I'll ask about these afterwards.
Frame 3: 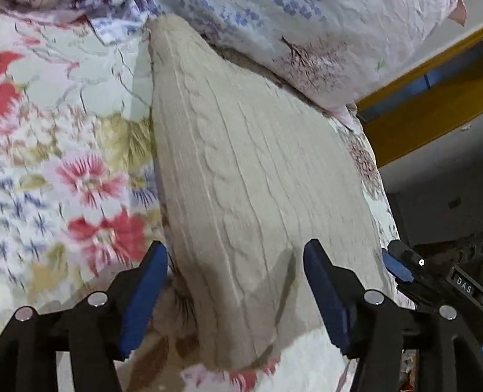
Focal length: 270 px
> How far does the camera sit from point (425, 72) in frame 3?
592 millimetres.
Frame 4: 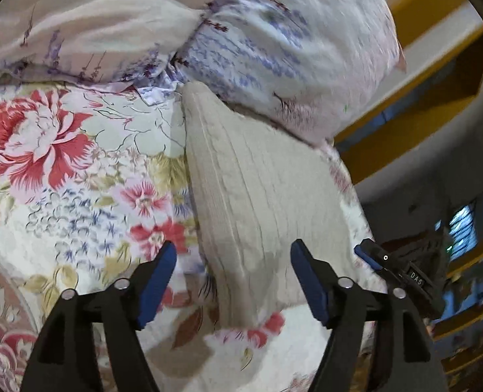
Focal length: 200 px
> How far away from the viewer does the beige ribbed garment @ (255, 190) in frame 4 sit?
159 millimetres.
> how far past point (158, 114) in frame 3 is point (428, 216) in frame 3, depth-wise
2901 millimetres.
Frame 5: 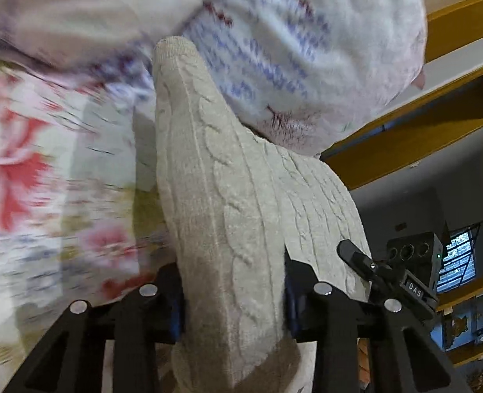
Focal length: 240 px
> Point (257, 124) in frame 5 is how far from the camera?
334 millimetres.
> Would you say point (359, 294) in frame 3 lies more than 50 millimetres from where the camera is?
Yes.
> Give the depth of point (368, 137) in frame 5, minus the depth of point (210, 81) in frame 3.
1377 millimetres.
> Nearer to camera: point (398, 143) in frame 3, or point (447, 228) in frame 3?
Point (398, 143) in frame 3.
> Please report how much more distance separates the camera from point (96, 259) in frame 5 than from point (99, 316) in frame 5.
54 millimetres.
